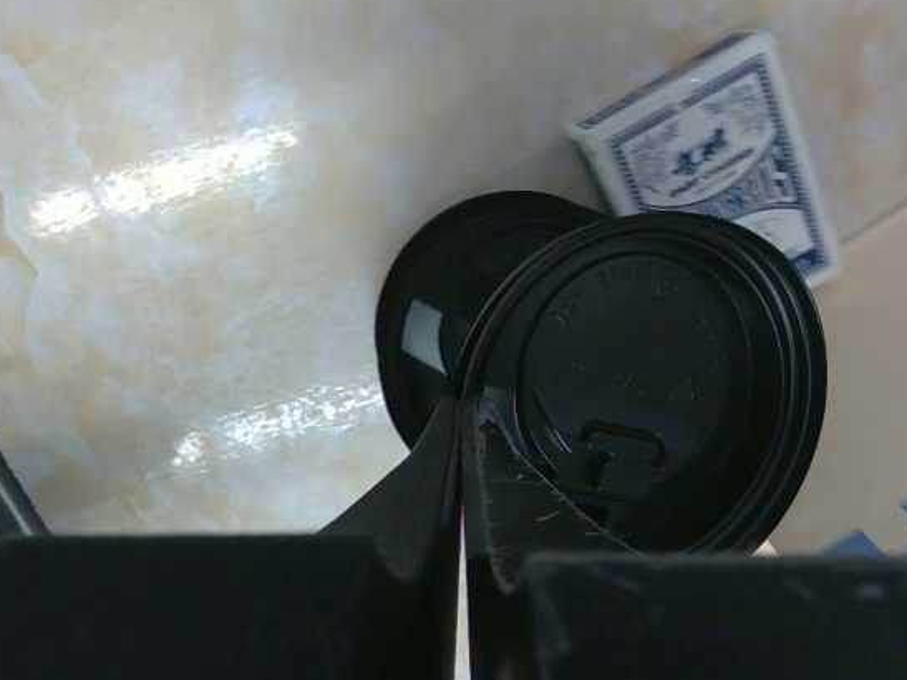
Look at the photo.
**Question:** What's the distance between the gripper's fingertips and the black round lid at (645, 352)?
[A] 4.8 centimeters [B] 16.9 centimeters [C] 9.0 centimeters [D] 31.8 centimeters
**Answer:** A

